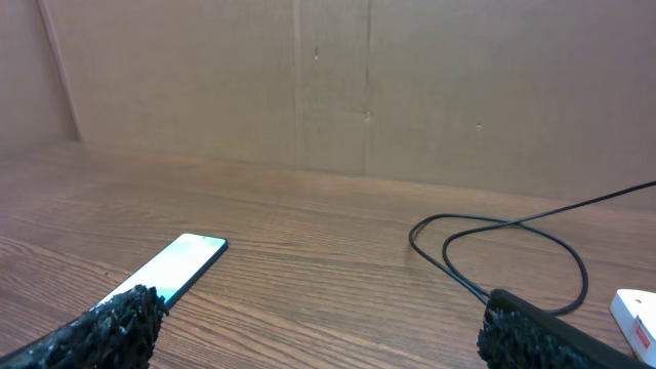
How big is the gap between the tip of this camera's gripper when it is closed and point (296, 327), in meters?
0.252

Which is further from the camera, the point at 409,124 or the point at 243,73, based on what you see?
the point at 243,73

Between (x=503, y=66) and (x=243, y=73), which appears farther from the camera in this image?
(x=243, y=73)

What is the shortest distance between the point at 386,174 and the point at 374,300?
33.0 cm

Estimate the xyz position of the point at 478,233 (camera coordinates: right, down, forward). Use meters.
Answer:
(0.212, 0.069, 0.458)

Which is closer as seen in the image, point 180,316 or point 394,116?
point 180,316

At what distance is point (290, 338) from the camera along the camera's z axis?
0.310 m

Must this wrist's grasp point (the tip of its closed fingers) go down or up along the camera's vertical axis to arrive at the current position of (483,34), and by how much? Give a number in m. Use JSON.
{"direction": "up", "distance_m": 0.261}

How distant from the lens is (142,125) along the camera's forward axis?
82.3 cm

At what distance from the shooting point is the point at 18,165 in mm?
775

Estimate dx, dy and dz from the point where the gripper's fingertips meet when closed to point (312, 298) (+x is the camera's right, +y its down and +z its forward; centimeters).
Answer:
(-1.4, 8.9, 26.1)

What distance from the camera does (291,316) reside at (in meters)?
0.335

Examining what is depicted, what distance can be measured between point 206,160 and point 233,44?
26.5cm

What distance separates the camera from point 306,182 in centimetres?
63.3

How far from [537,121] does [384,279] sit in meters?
0.363

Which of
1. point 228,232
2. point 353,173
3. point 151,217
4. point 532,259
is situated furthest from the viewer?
point 353,173

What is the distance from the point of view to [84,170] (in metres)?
0.733

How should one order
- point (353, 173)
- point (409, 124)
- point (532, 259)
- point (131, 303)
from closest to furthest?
point (131, 303) < point (532, 259) < point (409, 124) < point (353, 173)

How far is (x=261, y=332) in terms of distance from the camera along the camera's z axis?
0.318 metres

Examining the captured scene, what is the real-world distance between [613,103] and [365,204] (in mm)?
388

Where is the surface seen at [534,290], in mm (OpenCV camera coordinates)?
(225, 116, 355)

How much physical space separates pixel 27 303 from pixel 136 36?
0.593 m

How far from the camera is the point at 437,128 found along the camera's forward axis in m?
0.577

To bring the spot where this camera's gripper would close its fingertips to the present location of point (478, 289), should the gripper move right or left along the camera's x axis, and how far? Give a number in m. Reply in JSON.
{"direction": "right", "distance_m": 0.166}

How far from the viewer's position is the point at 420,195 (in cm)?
56.8

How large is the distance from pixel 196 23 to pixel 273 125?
0.836 ft

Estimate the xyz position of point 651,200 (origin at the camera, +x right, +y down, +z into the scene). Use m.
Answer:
(0.498, 0.026, 0.504)
